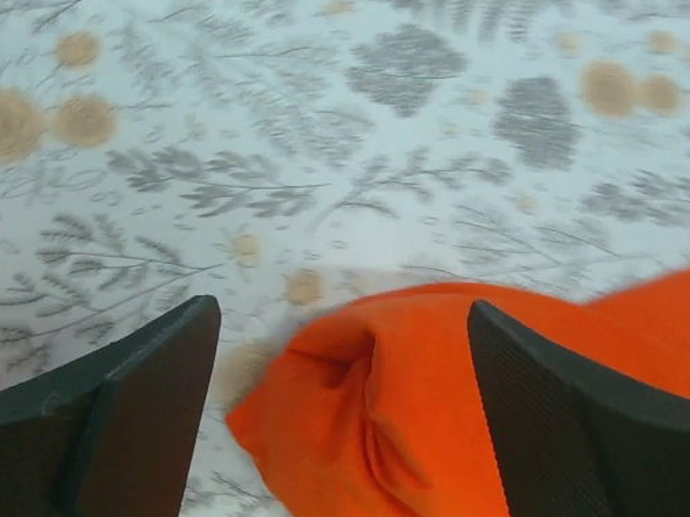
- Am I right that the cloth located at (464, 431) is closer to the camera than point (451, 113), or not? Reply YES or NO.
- YES
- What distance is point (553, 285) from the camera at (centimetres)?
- 32.1 centimetres
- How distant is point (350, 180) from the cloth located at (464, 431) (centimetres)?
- 14.6 centimetres
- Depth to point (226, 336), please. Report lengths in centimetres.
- 27.7 centimetres
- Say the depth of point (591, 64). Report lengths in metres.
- 0.343 metres
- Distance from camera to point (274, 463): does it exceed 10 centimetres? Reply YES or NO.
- YES
